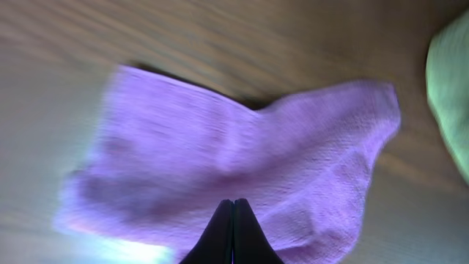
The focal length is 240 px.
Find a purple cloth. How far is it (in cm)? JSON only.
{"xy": [189, 151], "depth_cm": 23.7}
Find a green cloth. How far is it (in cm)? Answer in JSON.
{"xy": [448, 52], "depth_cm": 21.9}
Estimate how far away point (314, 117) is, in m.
0.23
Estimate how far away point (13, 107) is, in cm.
23.3
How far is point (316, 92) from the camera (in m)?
0.23
